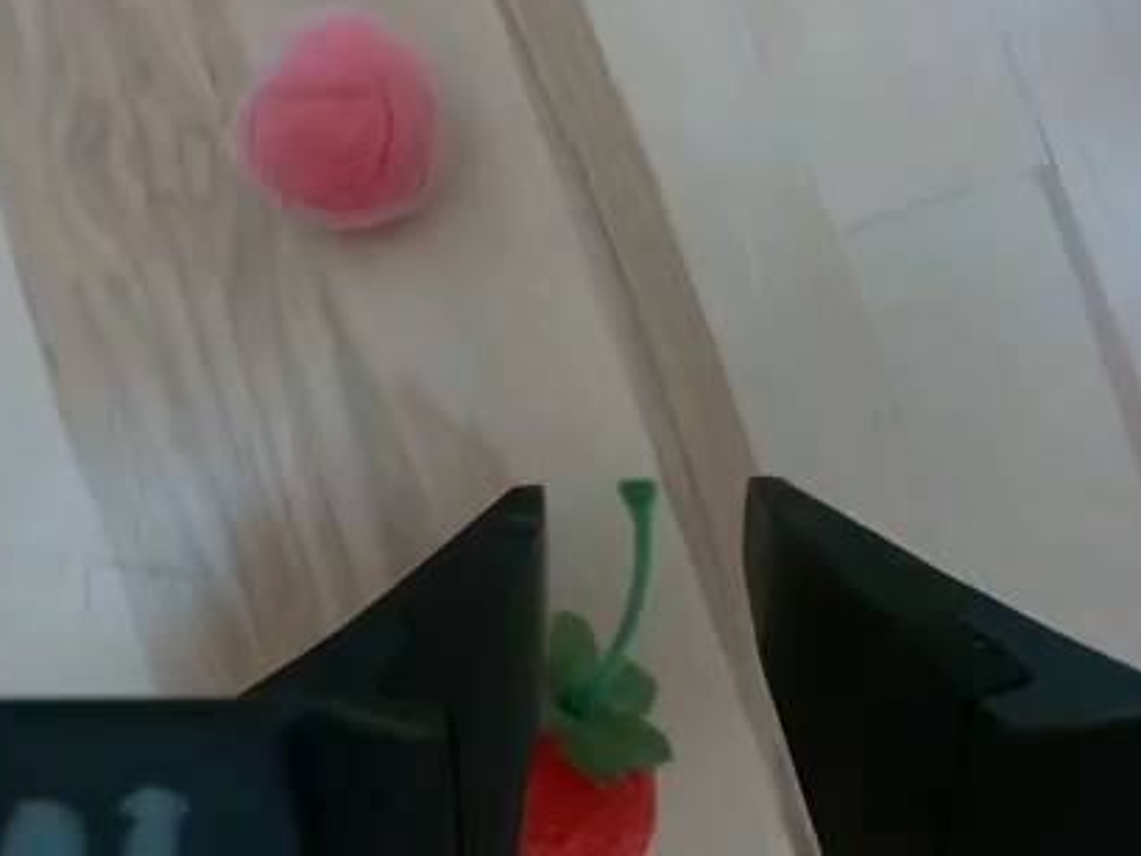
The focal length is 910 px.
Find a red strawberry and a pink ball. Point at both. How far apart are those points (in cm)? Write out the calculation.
Red strawberry: at (592, 787), depth ~ 13.6 cm
Pink ball: at (341, 118), depth ~ 13.1 cm
Offset across the image ~ 10.6 cm
Depth offset = 13.6 - 13.1 = 0.5 cm
Total distance = sqrt(offset across the image**2 + depth offset**2) = sqrt(10.6**2 + 0.5**2) = 10.6 cm
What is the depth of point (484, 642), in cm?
7.0
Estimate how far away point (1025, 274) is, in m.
0.160
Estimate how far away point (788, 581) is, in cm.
8.9
